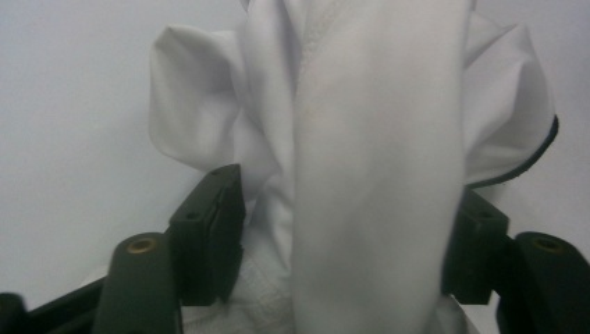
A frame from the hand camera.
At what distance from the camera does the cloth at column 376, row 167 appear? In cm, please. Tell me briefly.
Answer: The cloth at column 376, row 167 sits 6.7cm from the camera.
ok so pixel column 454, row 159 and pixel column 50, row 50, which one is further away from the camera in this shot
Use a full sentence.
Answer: Out of pixel column 454, row 159 and pixel column 50, row 50, the one further from the camera is pixel column 50, row 50.
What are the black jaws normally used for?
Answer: Gripping and holding objects
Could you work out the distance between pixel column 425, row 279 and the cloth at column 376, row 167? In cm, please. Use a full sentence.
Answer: Measured point to point, pixel column 425, row 279 and the cloth at column 376, row 167 are 2.6cm apart.
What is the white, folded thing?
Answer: A piece of fabric, maybe a garment
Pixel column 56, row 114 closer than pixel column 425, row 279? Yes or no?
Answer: No
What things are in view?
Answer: White fabric, black gripper fingers, pale surface
